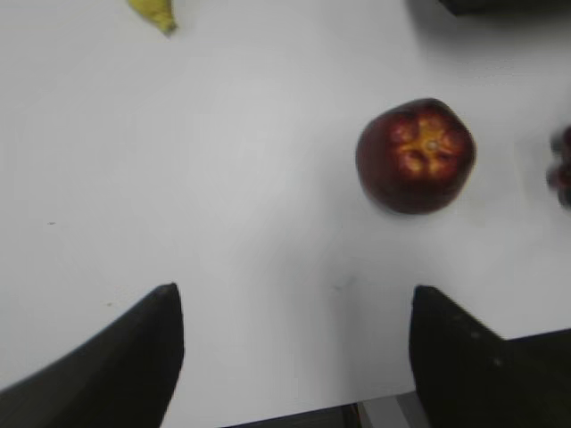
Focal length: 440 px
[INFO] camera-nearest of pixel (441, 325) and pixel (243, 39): Pixel (441, 325)
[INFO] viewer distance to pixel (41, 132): 31.3 centimeters
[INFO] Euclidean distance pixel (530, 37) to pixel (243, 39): 18.4 centimeters
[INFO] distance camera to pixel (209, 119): 30.2 centimeters
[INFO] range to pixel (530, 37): 28.0 centimeters
